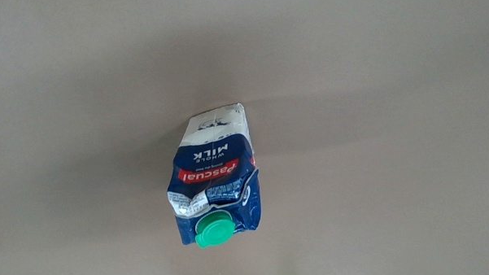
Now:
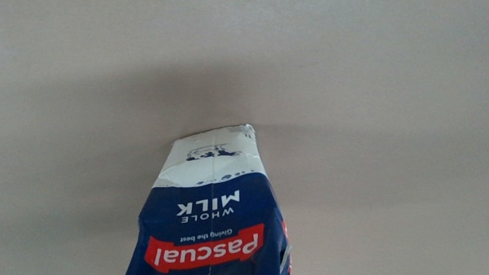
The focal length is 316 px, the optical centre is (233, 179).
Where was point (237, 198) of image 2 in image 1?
[226, 148]
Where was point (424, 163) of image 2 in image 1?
[366, 113]
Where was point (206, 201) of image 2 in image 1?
[209, 151]
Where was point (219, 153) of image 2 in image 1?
[217, 124]
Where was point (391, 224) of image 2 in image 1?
[350, 160]
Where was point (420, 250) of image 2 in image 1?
[375, 177]
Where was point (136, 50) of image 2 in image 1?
[158, 62]
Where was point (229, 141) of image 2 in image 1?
[224, 115]
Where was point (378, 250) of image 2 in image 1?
[344, 180]
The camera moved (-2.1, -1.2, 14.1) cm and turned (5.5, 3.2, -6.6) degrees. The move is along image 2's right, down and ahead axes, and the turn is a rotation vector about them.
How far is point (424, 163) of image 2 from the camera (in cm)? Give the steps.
In image 1: (366, 113)
Lens distortion: small
Corrected for the turn = (366, 113) rotated by (-5.5, -3.2, 6.6) degrees = (349, 159)
Parallax in x = 349 - 424 = -75 px
Pixels from centre = 349 - 233 = 116 px
Depth = (focal length · move right - pixels from centre · move ahead) / parallax = (316 · (-2.1) - 116 · 14.1) / (-75) = (-663.6 - 1635.6) / (-75) = -2299.2 / (-75) = 30.7 cm
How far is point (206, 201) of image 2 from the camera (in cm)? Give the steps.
In image 1: (209, 151)
Lens distortion: small
Corrected for the turn = (209, 151) rotated by (-5.5, -3.2, 6.6) degrees = (193, 178)
Parallax in y = 178 - 201 = -23 px
Pixels from centre = 178 - 179 = -1 px
Depth = (focal length · move down - pixels from centre · move ahead) / parallax = (316 · (-1.2) - (-1) · 14.1) / (-23) = (-379.2 - (-14.1)) / (-23) = -365.1 / (-23) = 15.9 cm
